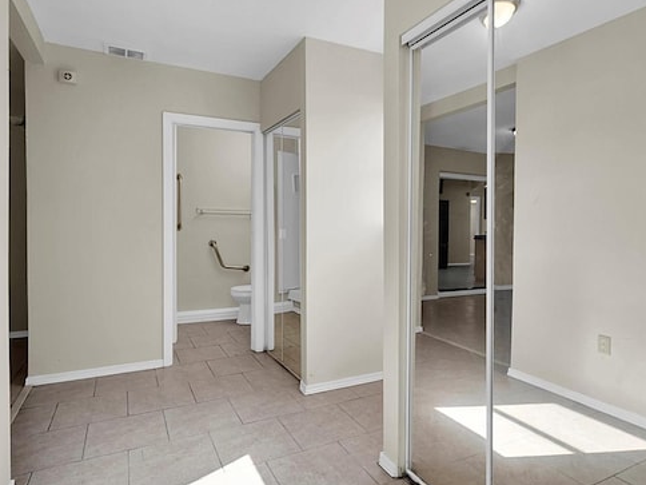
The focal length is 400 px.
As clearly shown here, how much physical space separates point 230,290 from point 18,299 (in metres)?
2.30

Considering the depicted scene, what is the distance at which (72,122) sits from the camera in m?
3.19

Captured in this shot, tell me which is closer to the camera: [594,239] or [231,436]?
[594,239]

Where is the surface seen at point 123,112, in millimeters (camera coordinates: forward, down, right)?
(3363, -1109, -1708)

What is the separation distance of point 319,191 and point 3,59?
196cm

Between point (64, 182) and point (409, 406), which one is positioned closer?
point (409, 406)

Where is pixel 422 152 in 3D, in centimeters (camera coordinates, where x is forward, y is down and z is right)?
(195, -44, 48)

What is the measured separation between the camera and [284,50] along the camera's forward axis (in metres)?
3.20

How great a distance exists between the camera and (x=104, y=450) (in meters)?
2.25

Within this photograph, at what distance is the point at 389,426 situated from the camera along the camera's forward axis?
2.11 meters

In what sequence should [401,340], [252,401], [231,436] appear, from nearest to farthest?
[401,340] → [231,436] → [252,401]

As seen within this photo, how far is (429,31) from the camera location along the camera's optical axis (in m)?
1.83

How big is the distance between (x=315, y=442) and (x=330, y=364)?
0.81 meters

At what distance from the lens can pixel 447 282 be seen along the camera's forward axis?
185cm

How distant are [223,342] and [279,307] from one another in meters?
0.99

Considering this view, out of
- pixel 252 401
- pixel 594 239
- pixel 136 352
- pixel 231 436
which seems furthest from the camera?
pixel 136 352

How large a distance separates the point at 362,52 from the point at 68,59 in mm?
2364

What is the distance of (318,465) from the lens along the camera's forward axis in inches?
84.0

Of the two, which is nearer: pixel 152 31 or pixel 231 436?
pixel 231 436

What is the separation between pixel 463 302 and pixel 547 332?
0.40m

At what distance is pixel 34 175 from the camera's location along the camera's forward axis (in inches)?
122

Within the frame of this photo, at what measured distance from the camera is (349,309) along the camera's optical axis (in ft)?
10.5

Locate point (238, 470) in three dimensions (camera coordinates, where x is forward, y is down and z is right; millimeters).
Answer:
(2087, 1160, -434)
